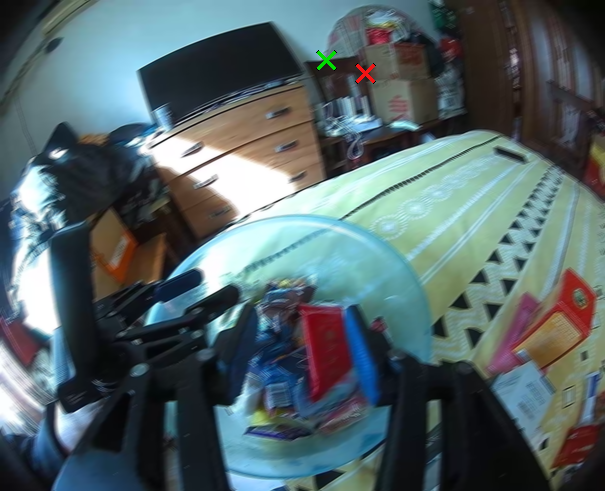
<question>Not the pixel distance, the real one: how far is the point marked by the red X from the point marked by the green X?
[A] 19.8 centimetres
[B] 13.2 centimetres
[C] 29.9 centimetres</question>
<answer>C</answer>
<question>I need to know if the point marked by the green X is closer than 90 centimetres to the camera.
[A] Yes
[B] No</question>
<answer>B</answer>
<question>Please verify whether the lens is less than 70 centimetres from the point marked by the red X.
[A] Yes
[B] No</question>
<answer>B</answer>
